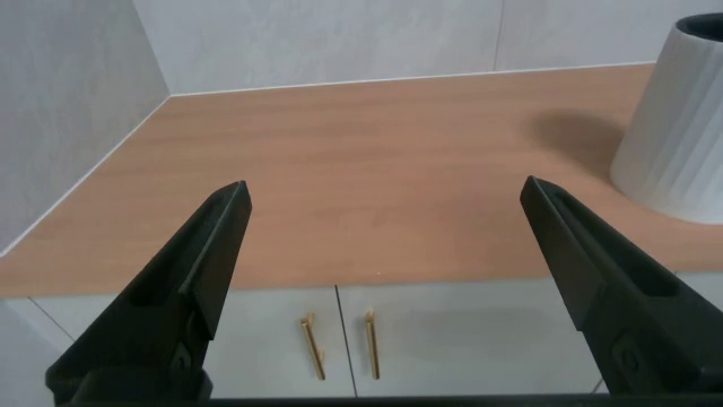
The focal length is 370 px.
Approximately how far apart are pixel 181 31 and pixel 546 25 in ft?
2.659

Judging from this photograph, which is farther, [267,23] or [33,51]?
[267,23]

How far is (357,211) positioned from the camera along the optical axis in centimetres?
49.6

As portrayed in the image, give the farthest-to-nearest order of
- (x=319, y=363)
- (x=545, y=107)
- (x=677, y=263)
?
(x=545, y=107)
(x=319, y=363)
(x=677, y=263)

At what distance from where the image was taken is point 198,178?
586mm

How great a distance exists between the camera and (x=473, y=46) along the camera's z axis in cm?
84.0

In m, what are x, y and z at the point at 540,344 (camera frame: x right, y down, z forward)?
(0.260, 0.195, 0.520)

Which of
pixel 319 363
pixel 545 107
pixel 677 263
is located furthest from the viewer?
pixel 545 107

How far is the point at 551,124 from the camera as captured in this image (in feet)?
2.203

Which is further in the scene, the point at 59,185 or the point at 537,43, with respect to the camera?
the point at 537,43

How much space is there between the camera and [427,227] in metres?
0.464

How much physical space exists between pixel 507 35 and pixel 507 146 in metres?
0.366

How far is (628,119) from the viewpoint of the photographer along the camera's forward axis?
2.169ft

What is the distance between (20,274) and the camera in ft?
1.450

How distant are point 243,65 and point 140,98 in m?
0.234

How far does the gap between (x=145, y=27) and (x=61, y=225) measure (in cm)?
51.3

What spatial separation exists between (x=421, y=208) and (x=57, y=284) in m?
0.453

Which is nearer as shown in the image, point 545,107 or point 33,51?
point 33,51

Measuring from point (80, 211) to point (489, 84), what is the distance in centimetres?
82.5

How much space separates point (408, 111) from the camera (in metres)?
0.749

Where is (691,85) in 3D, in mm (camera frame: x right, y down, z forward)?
(352, -129, 381)

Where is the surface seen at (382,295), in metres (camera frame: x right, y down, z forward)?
(0.027, 0.102, 0.428)

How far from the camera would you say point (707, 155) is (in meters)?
0.395
